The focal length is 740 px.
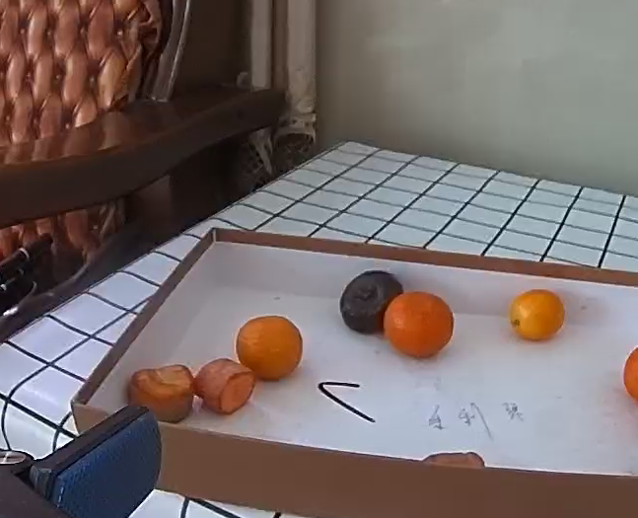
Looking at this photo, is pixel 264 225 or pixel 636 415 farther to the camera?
pixel 264 225

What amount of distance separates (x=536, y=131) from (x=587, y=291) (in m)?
0.357

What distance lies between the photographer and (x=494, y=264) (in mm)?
486

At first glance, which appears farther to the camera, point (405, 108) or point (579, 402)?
point (405, 108)

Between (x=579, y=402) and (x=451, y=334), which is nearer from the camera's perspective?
(x=579, y=402)

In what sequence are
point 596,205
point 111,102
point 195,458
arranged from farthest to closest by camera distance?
1. point 111,102
2. point 596,205
3. point 195,458

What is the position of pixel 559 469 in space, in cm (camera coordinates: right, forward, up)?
(12.3, 36.1, -11.1)

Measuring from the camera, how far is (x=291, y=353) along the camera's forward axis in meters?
0.434

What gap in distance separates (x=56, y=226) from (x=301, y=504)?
1.886 feet

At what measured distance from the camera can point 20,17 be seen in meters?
0.817

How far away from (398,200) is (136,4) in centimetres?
34.9

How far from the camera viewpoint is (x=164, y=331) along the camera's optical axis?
0.443 metres

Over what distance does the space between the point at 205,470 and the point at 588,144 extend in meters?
0.594

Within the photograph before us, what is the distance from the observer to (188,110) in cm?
72.3

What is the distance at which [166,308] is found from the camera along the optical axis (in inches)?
17.58

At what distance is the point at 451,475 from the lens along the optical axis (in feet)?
1.002

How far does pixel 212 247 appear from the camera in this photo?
0.517 m

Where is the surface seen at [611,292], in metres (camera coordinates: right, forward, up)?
(0.197, 0.471, -0.024)

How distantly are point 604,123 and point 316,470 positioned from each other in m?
0.578

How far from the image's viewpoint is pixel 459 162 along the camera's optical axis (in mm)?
847

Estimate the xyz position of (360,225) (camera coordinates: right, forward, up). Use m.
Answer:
(0.036, 0.654, 0.030)

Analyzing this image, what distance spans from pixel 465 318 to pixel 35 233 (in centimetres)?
54.9

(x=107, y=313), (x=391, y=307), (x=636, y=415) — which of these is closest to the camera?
(x=636, y=415)
